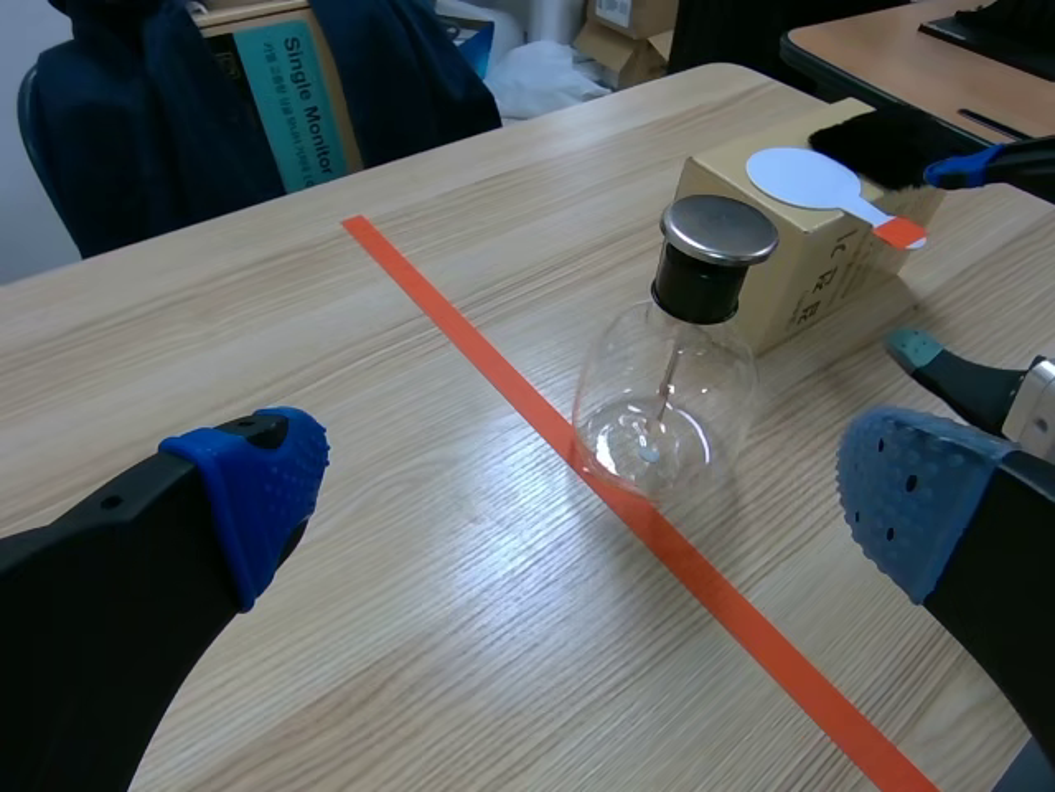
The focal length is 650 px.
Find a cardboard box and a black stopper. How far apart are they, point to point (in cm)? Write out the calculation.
Cardboard box: at (829, 256), depth ≈ 39.6 cm
Black stopper: at (716, 235), depth ≈ 26.5 cm
Gap across the image ≈ 11.0 cm
Depth gap = 39.6 - 26.5 = 13.1 cm
Straight-line distance = √(gap across the image² + depth gap²) = √(11.0² + 13.1²) = 17.1 cm
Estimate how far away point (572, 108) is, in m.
0.661
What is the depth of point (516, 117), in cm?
215.9
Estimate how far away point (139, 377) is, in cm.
40.2
